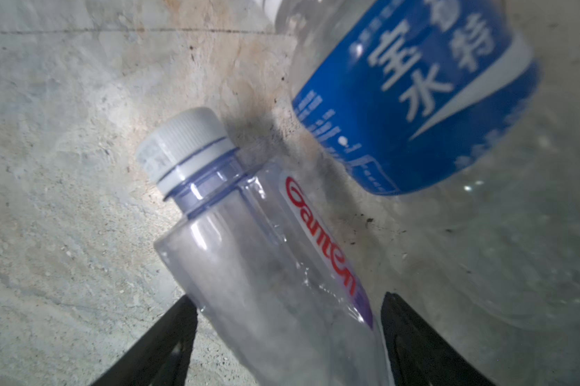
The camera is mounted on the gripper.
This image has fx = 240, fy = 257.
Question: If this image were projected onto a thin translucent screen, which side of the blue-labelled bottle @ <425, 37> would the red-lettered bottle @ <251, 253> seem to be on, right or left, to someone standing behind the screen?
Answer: right

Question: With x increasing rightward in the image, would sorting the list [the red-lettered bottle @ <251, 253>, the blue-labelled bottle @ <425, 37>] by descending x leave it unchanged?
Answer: no

